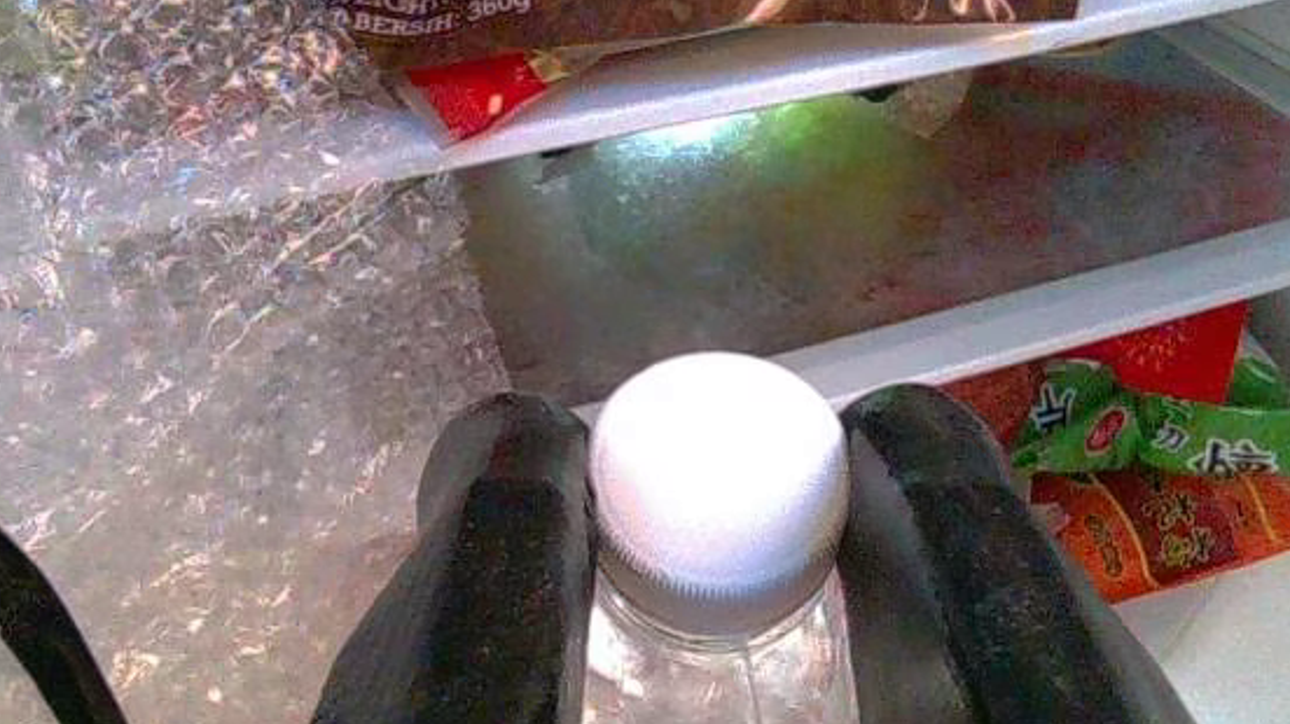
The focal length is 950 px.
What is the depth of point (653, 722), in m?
0.112
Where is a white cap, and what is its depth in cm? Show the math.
Location: (716, 454)
Opposite edges: (718, 353), (718, 634)
Size in pixels = 634 - 353 = 281 px
True size ≈ 2.7 cm
Depth = focal length * true size / size in pixels = 950 * 2.7 / 281 = 9.1 cm
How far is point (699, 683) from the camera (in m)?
0.105
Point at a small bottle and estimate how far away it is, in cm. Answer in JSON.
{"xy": [716, 683], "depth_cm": 10.5}
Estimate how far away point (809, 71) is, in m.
0.246
